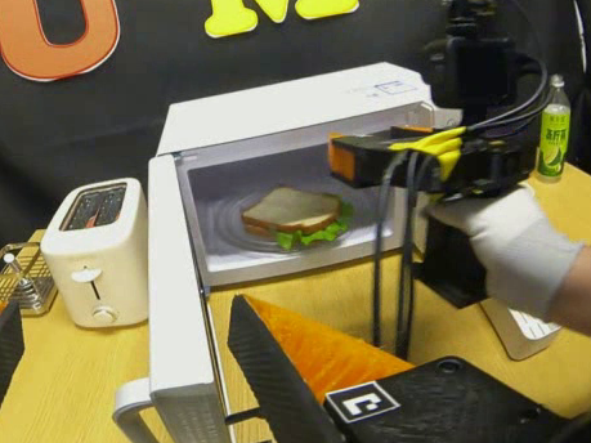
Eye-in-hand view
- How far would I have to move to get from point (12, 4) to point (419, 380) in a straight line in inches? Return JSON.
- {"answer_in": 35.4}
- Compared with point (419, 380), is point (192, 8) closer to the camera? Return JSON.
- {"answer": false}
- In this image, is point (139, 85) over 60 inches away from the camera? Return JSON.
- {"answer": false}
- What is the distance between the camera and point (193, 94) in inches? Return JSON.
- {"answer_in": 30.9}
